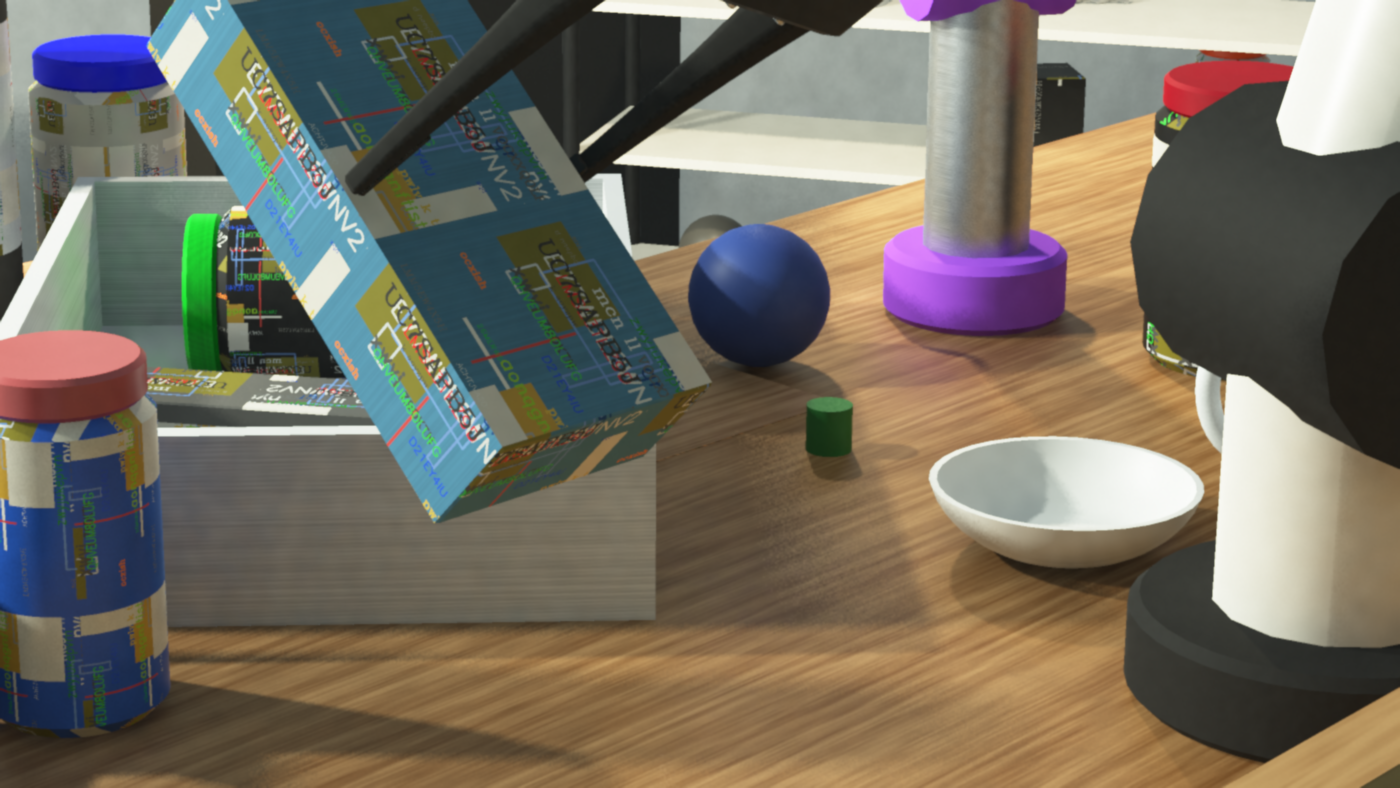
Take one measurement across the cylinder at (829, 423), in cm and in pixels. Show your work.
Physical size ~ 2.6 cm
Edge pixels: (829, 397), (829, 456)
Size in the image = 456 - 397 = 59 px
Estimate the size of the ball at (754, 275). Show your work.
Physical size ~ 6.6 cm
Edge pixels: (742, 226), (776, 364)
Size in the image = sqrt((776 - 742)**2 + (364 - 226)**2) = 142 px
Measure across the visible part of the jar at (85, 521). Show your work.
Physical size ~ 13.8 cm
Edge pixels: (85, 331), (85, 736)
Size in the image = 736 - 331 = 405 px
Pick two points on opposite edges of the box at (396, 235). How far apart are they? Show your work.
Physical size ~ 9.4 cm
Edge pixels: (297, 296), (556, 139)
Size in the image = sqrt((556 - 297)**2 + (296 - 139)**2) = 303 px
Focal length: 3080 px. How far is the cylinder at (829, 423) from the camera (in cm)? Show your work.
Depth = focal length * physical size / size in the image = 3080 * 2.6 / 59 = 135.7 cm
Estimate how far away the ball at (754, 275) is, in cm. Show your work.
Depth = focal length * physical size / size in the image = 3080 * 6.6 / 142 = 143.2 cm
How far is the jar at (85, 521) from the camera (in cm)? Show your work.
Depth = focal length * physical size / size in the image = 3080 * 13.8 / 405 = 104.9 cm
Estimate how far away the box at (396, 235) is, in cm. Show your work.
Depth = focal length * physical size / size in the image = 3080 * 9.4 / 303 = 95.6 cm
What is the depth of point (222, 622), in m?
1.15
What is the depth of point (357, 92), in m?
0.89
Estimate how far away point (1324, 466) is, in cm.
103.0
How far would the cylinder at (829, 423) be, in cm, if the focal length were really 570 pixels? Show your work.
Depth = focal length * physical size / size in the image = 570 * 2.6 / 59 = 25.1 cm
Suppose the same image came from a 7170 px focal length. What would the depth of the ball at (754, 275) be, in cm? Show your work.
Depth = focal length * physical size / size in the image = 7170 * 6.6 / 142 = 333.3 cm
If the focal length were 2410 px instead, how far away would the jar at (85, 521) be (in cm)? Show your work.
Depth = focal length * physical size / size in the image = 2410 * 13.8 / 405 = 82.1 cm
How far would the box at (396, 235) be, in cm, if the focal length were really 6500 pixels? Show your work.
Depth = focal length * physical size / size in the image = 6500 * 9.4 / 303 = 201.7 cm
